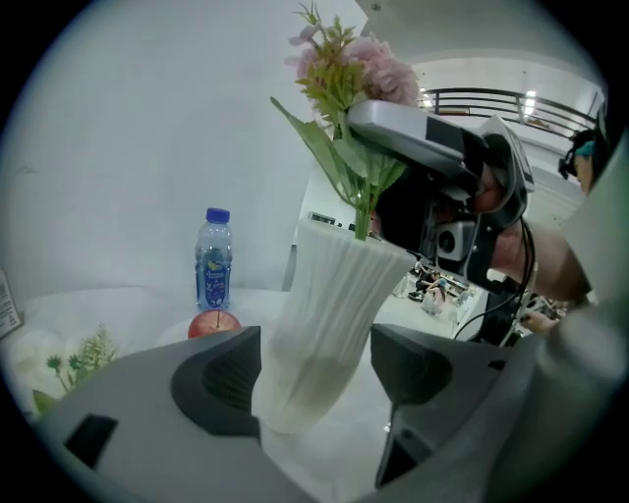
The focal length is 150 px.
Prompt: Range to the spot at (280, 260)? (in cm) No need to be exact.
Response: 45 centimetres

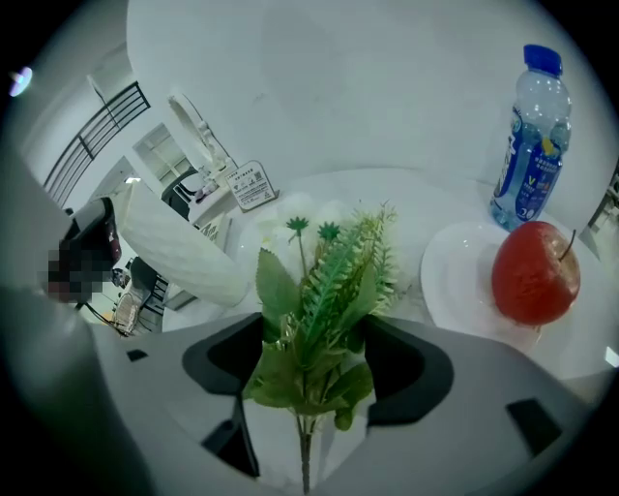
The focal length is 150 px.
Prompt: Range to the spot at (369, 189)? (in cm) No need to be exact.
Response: 25 centimetres

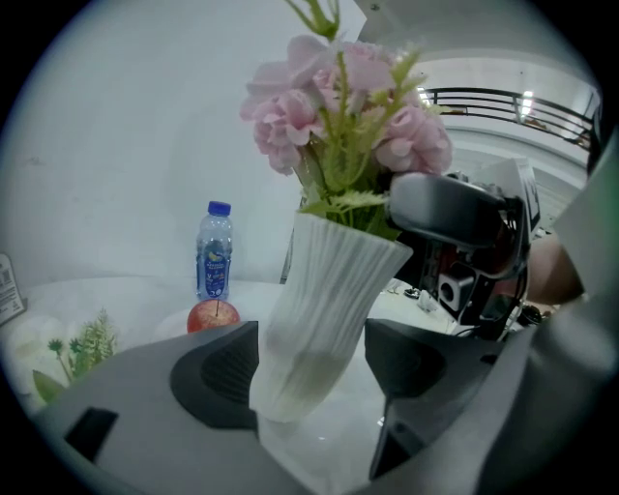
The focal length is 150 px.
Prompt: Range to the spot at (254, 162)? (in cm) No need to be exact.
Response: 31 centimetres

